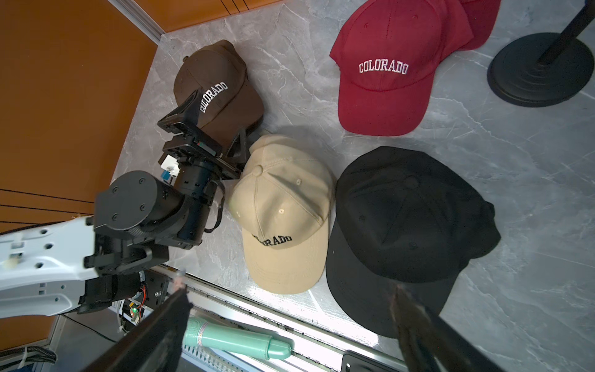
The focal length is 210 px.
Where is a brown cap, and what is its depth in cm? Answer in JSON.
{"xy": [213, 71], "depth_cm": 49.3}
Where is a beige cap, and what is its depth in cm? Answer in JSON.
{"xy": [282, 197], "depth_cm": 30.2}
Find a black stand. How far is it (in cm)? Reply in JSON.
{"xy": [534, 83], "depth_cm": 31.0}
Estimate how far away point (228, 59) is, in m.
0.513
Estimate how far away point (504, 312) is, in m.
0.278
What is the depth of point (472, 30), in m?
0.361
